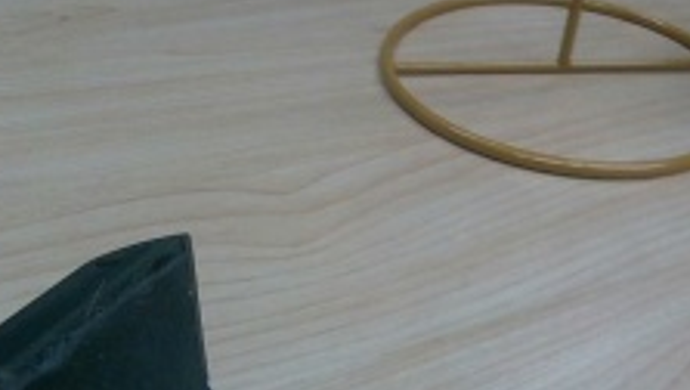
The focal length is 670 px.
how far is it the surface at (153,143) to the surface at (109,292)
Measured in 3D, the distance from the surface at (153,143) to the surface at (109,292) is 7.0 inches.

Could you check if the surface at (508,323) is closer to the camera than 4 inches?
Nope.

Estimate the real-world distance between the surface at (539,298) and the surface at (218,66).
The vector from the surface at (539,298) to the surface at (218,66) has a length of 6.8 inches.

Does the surface at (379,128) fall at a range of less than 6 inches from the camera?
Nope.

distance camera the surface at (354,91)
The surface at (354,91) appears at a camera distance of 11.0 inches.

